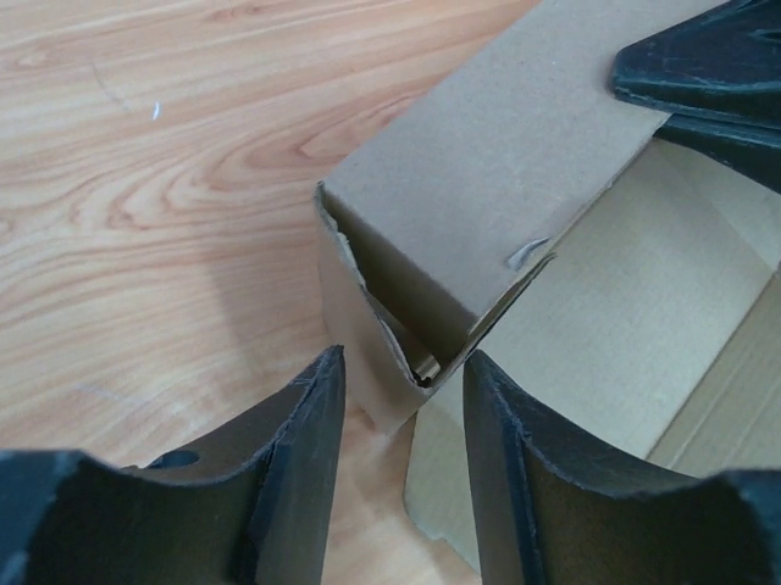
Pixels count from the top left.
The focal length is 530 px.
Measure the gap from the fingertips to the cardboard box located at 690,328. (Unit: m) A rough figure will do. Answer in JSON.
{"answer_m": 0.16}
